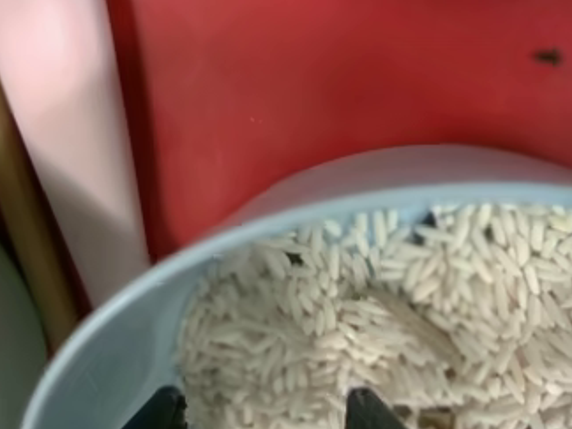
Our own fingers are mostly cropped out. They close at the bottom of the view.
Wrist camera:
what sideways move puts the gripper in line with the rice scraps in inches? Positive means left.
-1.5
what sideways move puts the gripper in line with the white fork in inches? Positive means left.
1.4
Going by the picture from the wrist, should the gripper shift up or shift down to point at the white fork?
up
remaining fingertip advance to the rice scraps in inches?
0.5
